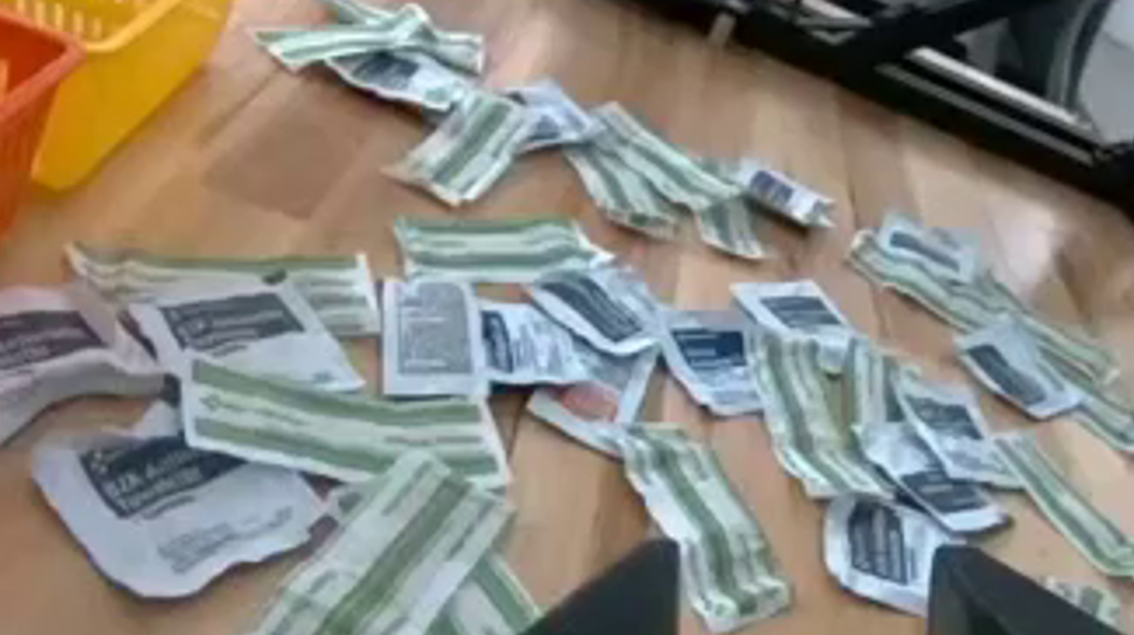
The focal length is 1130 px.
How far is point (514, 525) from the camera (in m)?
0.32
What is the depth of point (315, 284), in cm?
36.2
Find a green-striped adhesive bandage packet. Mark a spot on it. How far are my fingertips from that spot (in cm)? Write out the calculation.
Where the fingertips would meet: at (813, 615), depth ~ 11.0 cm
Green-striped adhesive bandage packet: at (347, 619), depth ~ 27.2 cm
Ahead = object depth - fingertip depth = 27.2 - 11.0 = 16.2 cm
Right of the fingertips ~ -9.7 cm
Down from the fingertips ~ 3.0 cm
Total distance = sqrt(ahead**2 + right**2 + down**2) = sqrt(16.2**2 + (-9.7)**2 + 3.0**2) = 19.1 cm
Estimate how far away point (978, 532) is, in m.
0.41
